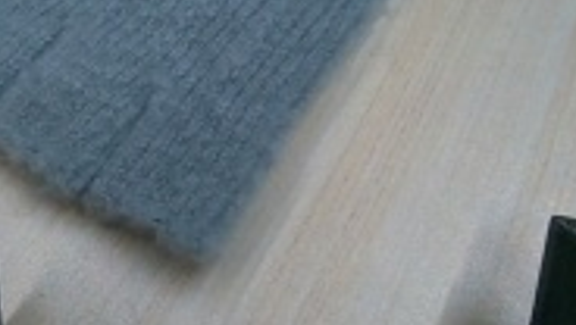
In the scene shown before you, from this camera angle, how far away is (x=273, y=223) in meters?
0.113

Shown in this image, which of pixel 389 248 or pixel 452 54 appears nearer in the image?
pixel 389 248

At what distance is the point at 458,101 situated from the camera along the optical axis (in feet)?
0.430

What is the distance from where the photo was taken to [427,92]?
0.430 ft

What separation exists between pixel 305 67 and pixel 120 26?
36 mm

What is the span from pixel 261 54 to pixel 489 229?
0.052 metres

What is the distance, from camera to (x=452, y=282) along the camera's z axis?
0.111 m

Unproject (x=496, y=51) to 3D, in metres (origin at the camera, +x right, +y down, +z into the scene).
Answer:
(0.040, -0.021, 0.139)

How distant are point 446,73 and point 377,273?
0.045 meters

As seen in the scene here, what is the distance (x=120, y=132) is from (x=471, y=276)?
6.4cm

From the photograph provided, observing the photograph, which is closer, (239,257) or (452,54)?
(239,257)

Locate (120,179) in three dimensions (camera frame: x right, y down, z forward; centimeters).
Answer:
(-2.9, 0.3, 11.3)

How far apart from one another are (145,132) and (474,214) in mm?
58

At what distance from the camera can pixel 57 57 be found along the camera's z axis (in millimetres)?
123

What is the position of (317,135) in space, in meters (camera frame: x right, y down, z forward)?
(0.005, -0.005, 0.123)

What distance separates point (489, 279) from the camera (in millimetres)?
112

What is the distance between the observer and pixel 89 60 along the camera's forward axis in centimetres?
12.4

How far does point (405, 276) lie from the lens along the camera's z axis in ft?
0.363

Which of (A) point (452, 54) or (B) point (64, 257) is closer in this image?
(B) point (64, 257)

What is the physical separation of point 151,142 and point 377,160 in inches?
1.56

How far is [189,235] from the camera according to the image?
10.9 cm
